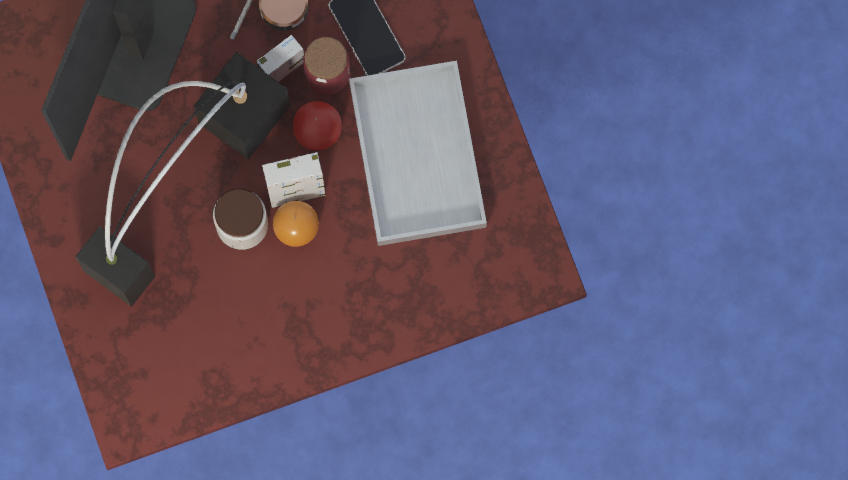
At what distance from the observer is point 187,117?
476.3 centimetres

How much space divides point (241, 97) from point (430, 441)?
99.1 cm

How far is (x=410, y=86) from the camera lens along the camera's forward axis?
4.77m

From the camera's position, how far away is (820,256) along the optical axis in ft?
17.76

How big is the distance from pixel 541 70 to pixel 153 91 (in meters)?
1.01

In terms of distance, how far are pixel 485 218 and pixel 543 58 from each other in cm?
87.8

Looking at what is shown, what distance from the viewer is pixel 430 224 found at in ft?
15.49

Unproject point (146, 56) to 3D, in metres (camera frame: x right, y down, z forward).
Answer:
(-0.480, -0.318, 4.776)

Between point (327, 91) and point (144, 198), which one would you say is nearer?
point (144, 198)

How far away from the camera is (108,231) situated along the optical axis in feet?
14.59

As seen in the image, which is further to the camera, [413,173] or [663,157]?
[663,157]

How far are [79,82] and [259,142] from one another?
39.7cm

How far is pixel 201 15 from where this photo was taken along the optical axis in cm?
480.2

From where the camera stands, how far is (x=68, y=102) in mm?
4433

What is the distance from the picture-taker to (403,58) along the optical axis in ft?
15.68

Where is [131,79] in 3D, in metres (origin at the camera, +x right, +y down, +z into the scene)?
(-0.505, -0.277, 4.767)

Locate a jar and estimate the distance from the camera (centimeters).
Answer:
[326,66], 467.3 centimeters
